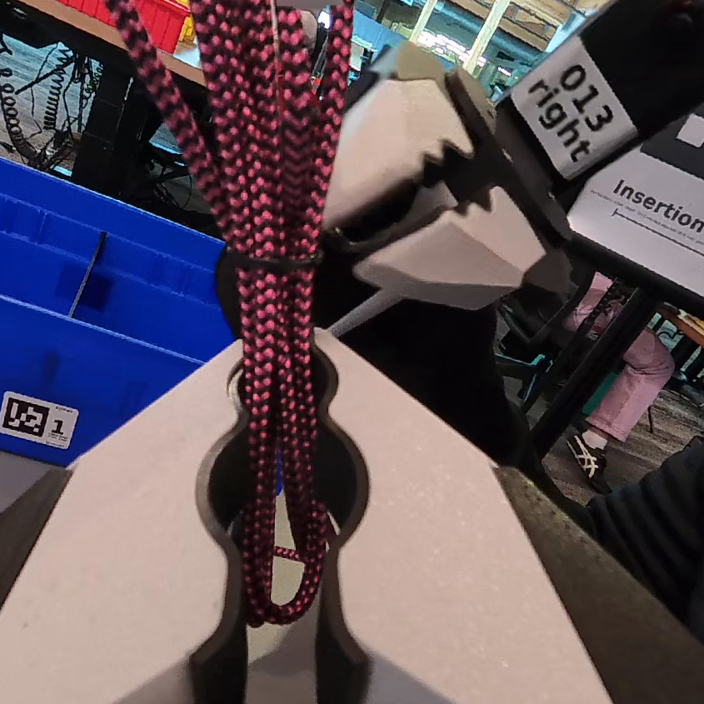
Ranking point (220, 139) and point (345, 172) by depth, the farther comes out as point (345, 172).
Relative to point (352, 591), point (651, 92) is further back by 16.3 cm.
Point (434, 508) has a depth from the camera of 8.8 cm.
